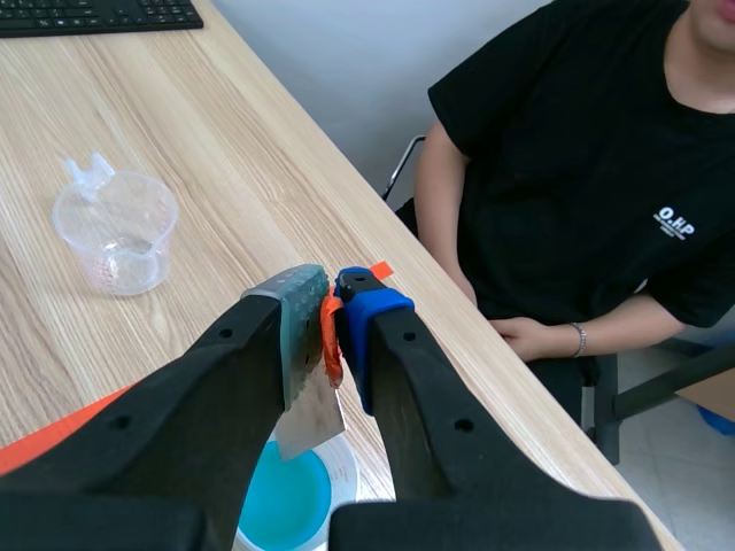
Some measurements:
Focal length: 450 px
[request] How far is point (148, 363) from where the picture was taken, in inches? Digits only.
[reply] 15.7
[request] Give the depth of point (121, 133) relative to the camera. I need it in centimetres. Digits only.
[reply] 52.9
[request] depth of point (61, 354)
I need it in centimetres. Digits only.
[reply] 38.0
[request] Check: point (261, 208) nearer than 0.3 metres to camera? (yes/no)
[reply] no
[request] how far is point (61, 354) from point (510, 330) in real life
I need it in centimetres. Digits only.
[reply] 55.0
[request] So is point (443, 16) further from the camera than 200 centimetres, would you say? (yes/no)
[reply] no
